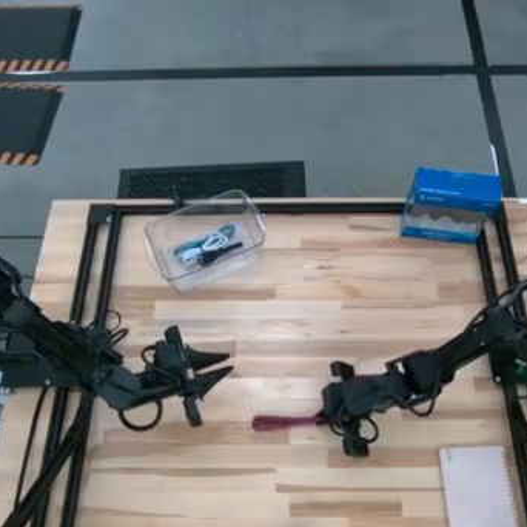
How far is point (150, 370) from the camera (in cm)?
84.0
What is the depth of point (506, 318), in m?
0.69
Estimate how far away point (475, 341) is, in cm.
72.3
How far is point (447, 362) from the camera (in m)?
0.77
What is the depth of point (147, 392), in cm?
82.6
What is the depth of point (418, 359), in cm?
81.8
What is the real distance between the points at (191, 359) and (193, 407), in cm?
10.0
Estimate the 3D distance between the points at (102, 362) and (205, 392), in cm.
18.2
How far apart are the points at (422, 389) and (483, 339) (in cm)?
14.9
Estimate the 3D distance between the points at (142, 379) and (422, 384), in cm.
47.0
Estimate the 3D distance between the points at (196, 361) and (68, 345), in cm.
21.4
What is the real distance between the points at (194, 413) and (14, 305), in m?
0.31
